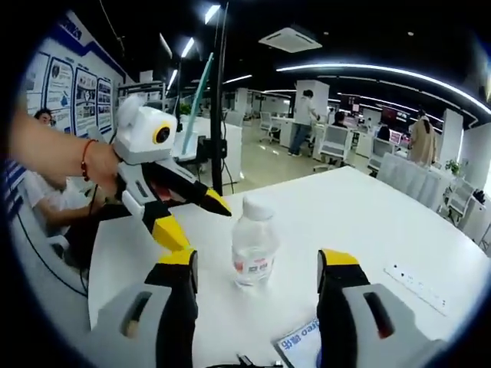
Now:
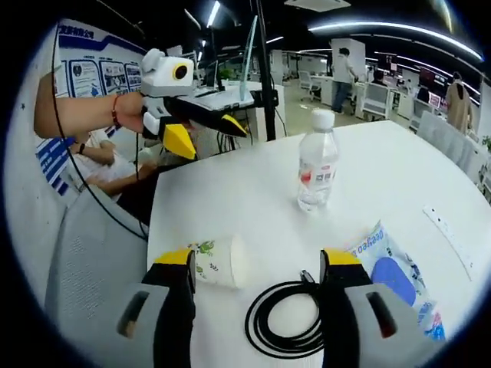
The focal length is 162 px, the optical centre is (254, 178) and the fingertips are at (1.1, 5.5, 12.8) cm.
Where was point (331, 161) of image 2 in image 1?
[267, 253]
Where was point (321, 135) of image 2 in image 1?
[257, 224]
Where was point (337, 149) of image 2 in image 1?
[275, 238]
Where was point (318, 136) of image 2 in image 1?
[254, 224]
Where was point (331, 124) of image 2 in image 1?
[268, 213]
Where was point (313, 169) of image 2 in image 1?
[245, 261]
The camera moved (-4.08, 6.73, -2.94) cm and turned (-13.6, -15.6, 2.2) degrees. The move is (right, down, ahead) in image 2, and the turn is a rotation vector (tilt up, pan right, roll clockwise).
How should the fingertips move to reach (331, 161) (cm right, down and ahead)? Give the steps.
In image 1: (267, 253)
Lens distortion: too large to triangulate
Depth: about 20.6 cm
Right of the camera: about 10.7 cm
Down from the camera: about -2.4 cm
From the fingertips = (right, down, depth) - fingertips = (10.7, -2.4, 20.6) - (1.1, 5.5, 12.8) = (9.6, -7.9, 7.8) cm
Between the fingers? no
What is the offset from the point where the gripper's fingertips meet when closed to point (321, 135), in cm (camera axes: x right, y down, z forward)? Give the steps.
In image 1: (257, 224)
Lens distortion: too large to triangulate
Depth: about 19.6 cm
Right of the camera: about 8.9 cm
Down from the camera: about -5.7 cm
From the fingertips = (right, down, depth) - fingertips = (8.9, -5.7, 19.6) - (1.1, 5.5, 12.8) = (7.8, -11.2, 6.8) cm
Between the fingers? no
